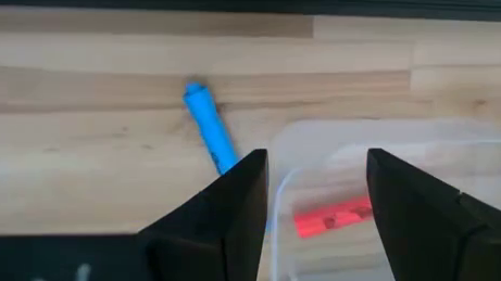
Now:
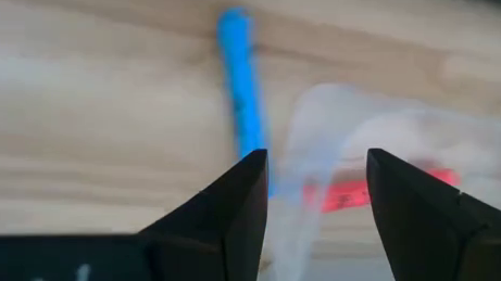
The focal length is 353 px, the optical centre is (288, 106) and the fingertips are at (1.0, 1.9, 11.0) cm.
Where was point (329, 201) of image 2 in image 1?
[316, 224]
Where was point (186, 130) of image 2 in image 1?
[179, 185]
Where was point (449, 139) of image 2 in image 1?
[432, 146]
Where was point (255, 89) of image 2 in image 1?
[228, 140]
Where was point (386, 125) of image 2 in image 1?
[362, 144]
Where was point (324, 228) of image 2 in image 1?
[314, 248]
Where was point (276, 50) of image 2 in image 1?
[242, 105]
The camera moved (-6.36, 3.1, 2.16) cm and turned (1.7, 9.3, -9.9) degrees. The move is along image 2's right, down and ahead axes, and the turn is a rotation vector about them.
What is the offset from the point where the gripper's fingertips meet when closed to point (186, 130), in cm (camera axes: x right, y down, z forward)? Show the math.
In image 1: (179, 185)
Lens distortion: small
Corrected for the turn = (179, 185) rotated by (-1.7, -9.3, 9.9) degrees = (97, 175)
Disparity in x = 97 - 186 = -89 px
Pixels from centre = 97 - 288 = -191 px
Depth = (focal length · move right - pixels from centre · move ahead) / disparity = (353 · (-6.36) - (-191) · 2.16) / (-89) = (-2245.08 - (-412.56)) / (-89) = -1832.52 / (-89) = 20.6 cm
Right of the camera = (x - centre x) · depth / focal length = (186 - 288) · 20.6 / 353 = -6.0 cm
Down from the camera = (y - centre y) · depth / focal length = (130 - 106) · 20.6 / 353 = 1.4 cm
Offset = (right, down, depth) - fingertips = (-6.0, 1.4, 20.6) - (1.0, 1.9, 11.0) = (-7.0, -0.5, 9.6) cm
Would the fingertips close on that exact spot? no
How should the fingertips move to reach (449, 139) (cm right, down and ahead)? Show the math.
In image 1: (432, 146)
Lens distortion: small
Corrected for the turn = (432, 146) rotated by (-1.7, -9.3, 9.9) degrees = (360, 173)
Disparity in x = 360 - 449 = -89 px
Pixels from centre = 360 - 288 = 72 px
Depth = (focal length · move right - pixels from centre · move ahead) / disparity = (353 · (-6.36) - 72 · 2.16) / (-89) = (-2245.08 - 155.52) / (-89) = -2400.6 / (-89) = 27.0 cm
Right of the camera = (x - centre x) · depth / focal length = (449 - 288) · 27.0 / 353 = 12.3 cm
Down from the camera = (y - centre y) · depth / focal length = (139 - 106) · 27.0 / 353 = 2.5 cm
Offset = (right, down, depth) - fingertips = (12.3, 2.5, 27.0) - (1.0, 1.9, 11.0) = (11.3, 0.6, 16.0) cm
Would the fingertips close on that exact spot? no
